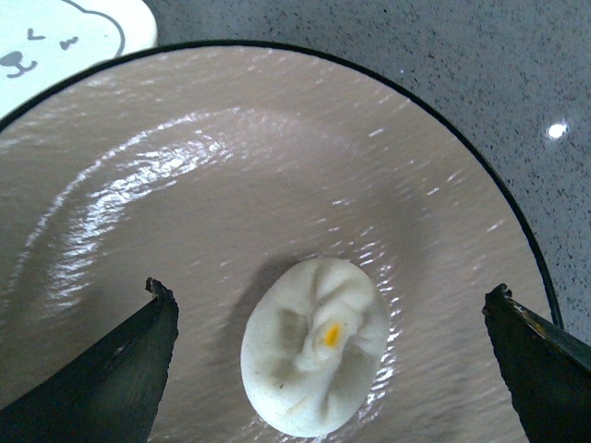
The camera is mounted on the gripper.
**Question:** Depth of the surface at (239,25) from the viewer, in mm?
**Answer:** Around 227 mm.

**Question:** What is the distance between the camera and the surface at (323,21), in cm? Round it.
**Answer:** Estimated at 24 cm.

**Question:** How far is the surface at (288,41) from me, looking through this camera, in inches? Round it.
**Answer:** 9 in.

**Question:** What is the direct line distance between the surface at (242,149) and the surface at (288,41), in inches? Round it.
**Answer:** Somewhere around 4 in.

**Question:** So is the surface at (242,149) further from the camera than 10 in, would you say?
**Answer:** no

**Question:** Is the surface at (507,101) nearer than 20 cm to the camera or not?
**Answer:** no

